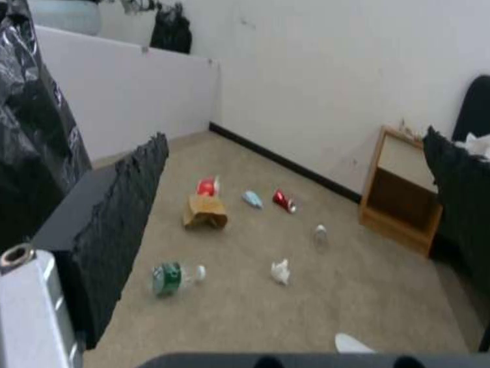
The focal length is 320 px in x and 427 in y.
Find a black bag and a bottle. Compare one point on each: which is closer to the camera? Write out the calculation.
Black bag: pixel (172, 33), depth ≈ 234.9 cm
Bottle: pixel (172, 277), depth ≈ 86.6 cm
Comparison: 86.6 < 234.9
Closer to the camera: bottle
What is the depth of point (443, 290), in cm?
149.6
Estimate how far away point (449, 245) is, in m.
1.823
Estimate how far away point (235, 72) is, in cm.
232.7
